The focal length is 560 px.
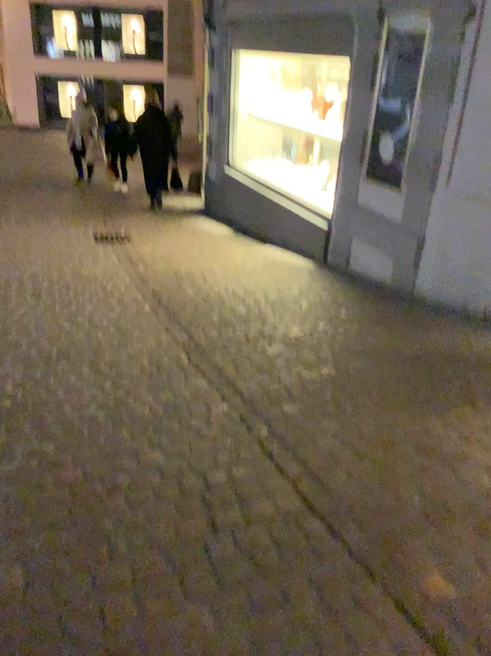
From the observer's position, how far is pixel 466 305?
3464 mm

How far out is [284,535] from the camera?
1814 mm

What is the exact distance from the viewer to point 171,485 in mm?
2011

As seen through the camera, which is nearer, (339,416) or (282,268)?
(339,416)

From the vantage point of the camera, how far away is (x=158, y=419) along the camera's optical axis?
2474mm

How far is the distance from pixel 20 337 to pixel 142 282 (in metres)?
1.05

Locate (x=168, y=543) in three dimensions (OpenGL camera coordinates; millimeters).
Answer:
(-236, -661, -1732)

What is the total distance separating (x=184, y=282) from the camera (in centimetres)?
403

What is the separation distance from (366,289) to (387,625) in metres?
2.66

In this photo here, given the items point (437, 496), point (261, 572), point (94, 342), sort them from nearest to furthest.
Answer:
point (261, 572), point (437, 496), point (94, 342)

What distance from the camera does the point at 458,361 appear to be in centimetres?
307

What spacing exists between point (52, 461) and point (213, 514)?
2.21 ft

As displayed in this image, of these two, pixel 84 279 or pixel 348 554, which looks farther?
pixel 84 279

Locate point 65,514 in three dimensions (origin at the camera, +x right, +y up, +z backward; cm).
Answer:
(-58, -60, -183)

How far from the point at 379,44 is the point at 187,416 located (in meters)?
3.06

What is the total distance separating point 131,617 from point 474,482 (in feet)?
4.39

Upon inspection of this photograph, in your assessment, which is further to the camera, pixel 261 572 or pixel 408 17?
pixel 408 17

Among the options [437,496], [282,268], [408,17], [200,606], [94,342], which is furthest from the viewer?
[282,268]

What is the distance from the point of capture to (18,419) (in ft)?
7.85

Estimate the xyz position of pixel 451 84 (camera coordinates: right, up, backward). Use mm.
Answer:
(1261, 1497, -3400)

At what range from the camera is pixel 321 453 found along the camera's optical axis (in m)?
2.26

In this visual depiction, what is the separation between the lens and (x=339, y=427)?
8.03 feet

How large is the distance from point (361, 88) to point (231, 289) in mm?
1883
